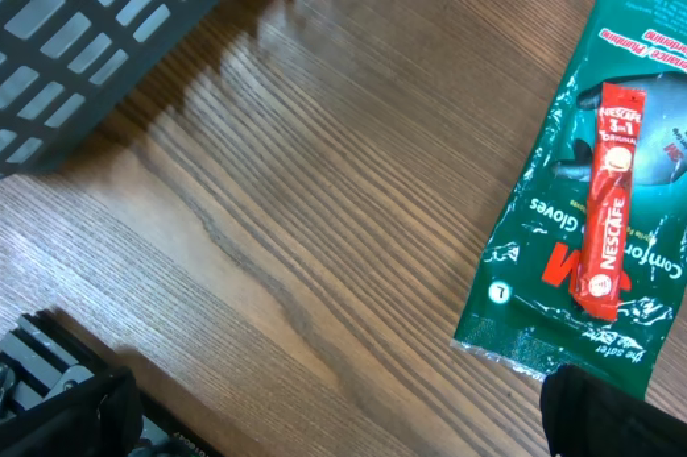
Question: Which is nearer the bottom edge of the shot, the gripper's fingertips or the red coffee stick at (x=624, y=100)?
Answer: the gripper's fingertips

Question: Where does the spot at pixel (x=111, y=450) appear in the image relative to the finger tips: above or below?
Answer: below

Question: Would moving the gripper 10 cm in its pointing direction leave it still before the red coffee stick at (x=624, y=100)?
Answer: yes

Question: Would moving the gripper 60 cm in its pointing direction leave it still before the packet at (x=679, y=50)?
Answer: no

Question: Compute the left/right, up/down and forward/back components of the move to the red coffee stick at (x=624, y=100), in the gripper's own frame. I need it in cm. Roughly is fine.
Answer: 19 cm right, 3 cm up and 23 cm forward

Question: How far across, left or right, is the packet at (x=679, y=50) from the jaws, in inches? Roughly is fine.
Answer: 9 in right

